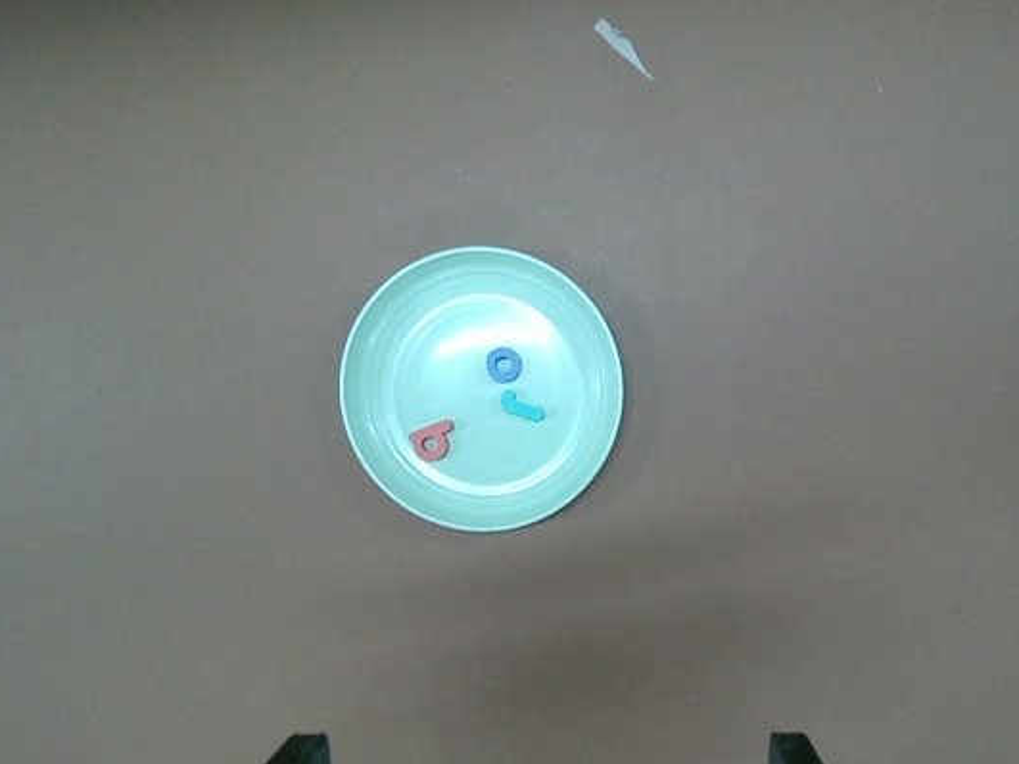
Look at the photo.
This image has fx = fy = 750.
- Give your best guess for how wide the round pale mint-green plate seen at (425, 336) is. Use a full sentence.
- For the round pale mint-green plate seen at (425, 336), the width is 7.8 in.
